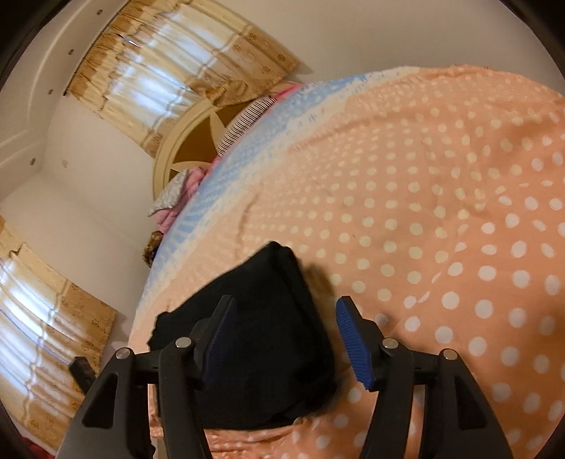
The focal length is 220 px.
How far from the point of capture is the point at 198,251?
486 millimetres

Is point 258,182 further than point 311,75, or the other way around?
point 311,75

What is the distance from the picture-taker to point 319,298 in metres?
0.175

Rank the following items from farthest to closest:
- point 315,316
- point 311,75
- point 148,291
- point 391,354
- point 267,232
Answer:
point 311,75 → point 148,291 → point 267,232 → point 315,316 → point 391,354

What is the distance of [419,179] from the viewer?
14.9 centimetres

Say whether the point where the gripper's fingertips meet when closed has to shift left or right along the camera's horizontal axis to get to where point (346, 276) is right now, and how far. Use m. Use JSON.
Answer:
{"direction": "right", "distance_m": 0.049}

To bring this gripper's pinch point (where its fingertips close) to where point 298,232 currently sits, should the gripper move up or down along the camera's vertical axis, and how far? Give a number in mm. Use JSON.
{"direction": "up", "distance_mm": 47}

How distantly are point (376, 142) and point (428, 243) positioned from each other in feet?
0.435

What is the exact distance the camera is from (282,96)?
1291mm

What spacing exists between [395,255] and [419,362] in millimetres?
94

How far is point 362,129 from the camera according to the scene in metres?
0.232

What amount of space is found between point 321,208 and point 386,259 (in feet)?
0.298

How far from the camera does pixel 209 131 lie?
1.657m

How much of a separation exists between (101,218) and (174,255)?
207.6 centimetres

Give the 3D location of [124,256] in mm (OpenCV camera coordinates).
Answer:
(-1754, 155, 1940)

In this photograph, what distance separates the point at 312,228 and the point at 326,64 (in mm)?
2020

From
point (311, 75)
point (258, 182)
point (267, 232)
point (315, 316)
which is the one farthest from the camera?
point (311, 75)

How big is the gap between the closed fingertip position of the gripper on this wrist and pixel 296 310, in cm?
2.6

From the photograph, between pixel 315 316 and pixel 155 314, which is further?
pixel 155 314

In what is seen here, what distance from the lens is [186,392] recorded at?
0.159ft

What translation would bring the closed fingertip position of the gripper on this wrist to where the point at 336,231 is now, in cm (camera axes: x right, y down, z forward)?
(4.6, -4.7, 6.2)

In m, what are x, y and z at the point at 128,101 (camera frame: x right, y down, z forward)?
(-1.449, -1.322, 1.318)

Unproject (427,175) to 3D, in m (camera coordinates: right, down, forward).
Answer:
(0.117, -0.055, 0.144)

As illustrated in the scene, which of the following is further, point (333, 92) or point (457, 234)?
point (333, 92)

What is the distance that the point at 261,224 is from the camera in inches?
10.89

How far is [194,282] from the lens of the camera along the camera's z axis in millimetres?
348

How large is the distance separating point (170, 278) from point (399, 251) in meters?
0.694
